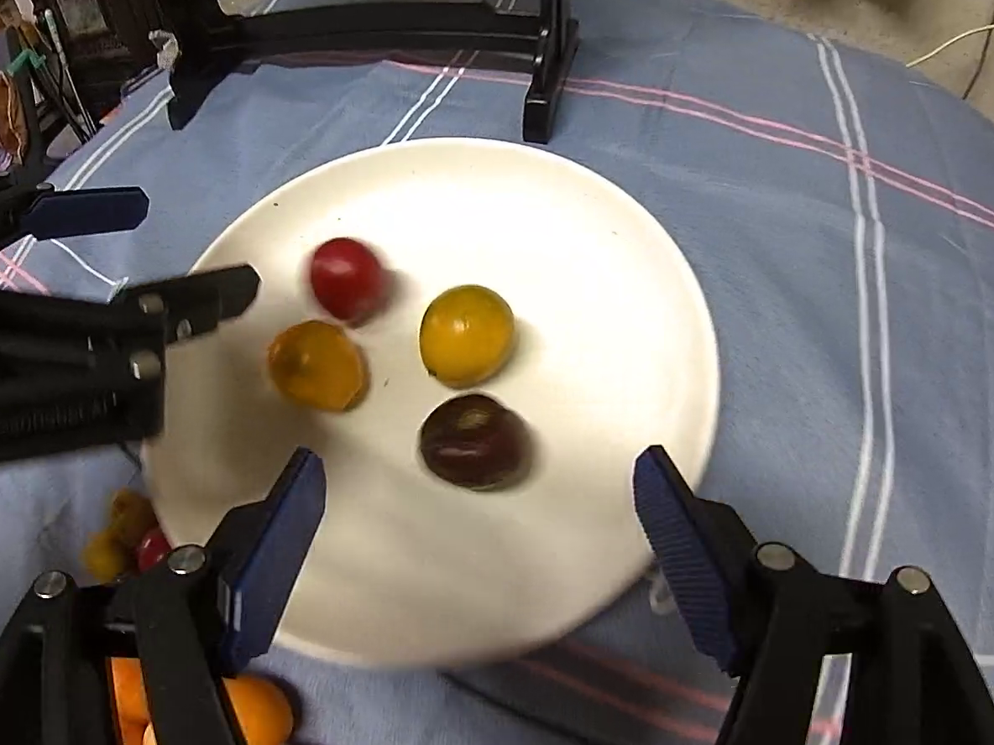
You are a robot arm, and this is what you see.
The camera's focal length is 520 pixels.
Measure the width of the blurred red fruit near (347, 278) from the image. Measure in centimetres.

In reality, the blurred red fruit near (347, 278) is 3.4 centimetres wide.

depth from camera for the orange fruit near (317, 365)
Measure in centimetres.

The camera is separated from the orange fruit near (317, 365) by 20.3 centimetres.

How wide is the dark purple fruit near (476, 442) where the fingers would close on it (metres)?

To fit around the dark purple fruit near (476, 442), the fingers should spread 0.043 metres.

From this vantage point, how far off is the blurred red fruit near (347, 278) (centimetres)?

The distance between the lens and the blurred red fruit near (347, 278) is 21.9 centimetres.

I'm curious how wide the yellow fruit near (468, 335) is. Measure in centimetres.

The physical width of the yellow fruit near (468, 335) comes out to 4.2 centimetres.

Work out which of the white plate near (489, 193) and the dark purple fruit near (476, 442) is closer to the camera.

Comparing the white plate near (489, 193) with the dark purple fruit near (476, 442), the nearer to the camera is the dark purple fruit.

